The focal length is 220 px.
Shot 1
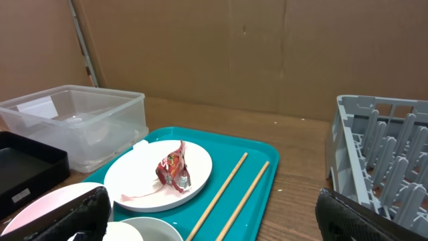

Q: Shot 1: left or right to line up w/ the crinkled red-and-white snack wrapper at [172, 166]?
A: left
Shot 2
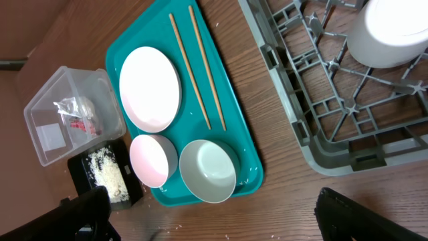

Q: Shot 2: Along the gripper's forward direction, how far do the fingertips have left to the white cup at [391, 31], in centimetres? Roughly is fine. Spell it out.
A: twelve centimetres
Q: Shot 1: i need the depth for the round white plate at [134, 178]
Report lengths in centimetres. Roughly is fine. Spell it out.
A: thirty-nine centimetres
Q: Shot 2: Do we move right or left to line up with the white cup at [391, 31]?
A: right
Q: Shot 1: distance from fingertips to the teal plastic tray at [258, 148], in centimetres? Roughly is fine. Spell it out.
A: thirty-seven centimetres
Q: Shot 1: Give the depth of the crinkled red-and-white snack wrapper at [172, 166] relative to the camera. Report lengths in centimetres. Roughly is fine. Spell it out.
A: thirty-five centimetres
